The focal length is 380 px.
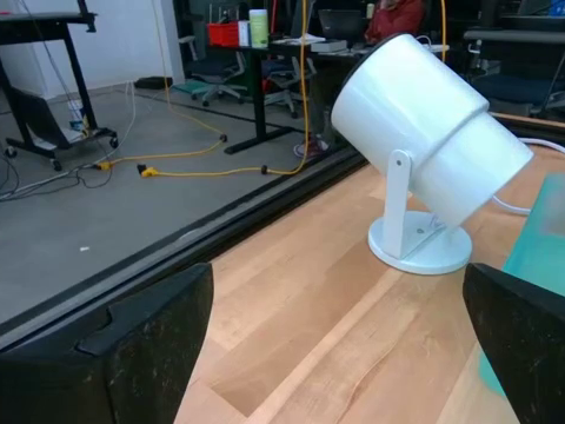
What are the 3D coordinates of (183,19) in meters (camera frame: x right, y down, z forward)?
(-0.920, -1.792, 3.612)

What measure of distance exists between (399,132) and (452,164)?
4.9 centimetres

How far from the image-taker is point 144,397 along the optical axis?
7.3cm

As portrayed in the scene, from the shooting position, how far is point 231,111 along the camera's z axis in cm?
336.0

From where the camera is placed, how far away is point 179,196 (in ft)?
6.691

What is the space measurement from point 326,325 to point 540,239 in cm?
26.9

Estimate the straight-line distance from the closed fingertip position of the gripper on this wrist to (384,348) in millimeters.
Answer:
213

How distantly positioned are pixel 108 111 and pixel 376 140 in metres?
3.536

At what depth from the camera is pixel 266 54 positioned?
2.110 metres

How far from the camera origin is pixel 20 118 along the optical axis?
2421 millimetres

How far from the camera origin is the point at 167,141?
271.1 cm

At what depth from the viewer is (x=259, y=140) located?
262.9cm

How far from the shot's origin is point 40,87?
309.4cm

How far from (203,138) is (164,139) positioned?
0.268m

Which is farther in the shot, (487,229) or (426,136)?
(487,229)

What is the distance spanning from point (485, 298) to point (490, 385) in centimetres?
21.3

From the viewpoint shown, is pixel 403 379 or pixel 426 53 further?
pixel 426 53

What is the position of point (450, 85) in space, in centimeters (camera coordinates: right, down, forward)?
(13.4, -10.1, 29.5)

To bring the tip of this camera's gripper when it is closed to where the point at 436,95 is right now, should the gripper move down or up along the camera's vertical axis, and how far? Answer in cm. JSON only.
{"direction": "up", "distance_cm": 11.1}

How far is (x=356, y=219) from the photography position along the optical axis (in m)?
0.460

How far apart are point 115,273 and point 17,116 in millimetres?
2629

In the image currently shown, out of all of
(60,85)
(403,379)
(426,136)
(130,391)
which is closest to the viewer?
(130,391)

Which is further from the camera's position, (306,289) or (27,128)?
(27,128)

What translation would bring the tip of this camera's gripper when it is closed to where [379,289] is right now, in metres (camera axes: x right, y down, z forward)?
(0.074, 0.052, 0.241)

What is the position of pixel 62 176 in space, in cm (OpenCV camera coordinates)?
(-127.2, -20.8, 229.1)

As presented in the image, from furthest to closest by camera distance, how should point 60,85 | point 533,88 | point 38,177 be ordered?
point 60,85
point 38,177
point 533,88

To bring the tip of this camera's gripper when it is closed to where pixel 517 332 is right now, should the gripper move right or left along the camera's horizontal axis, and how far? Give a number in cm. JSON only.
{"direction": "right", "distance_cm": 3.4}
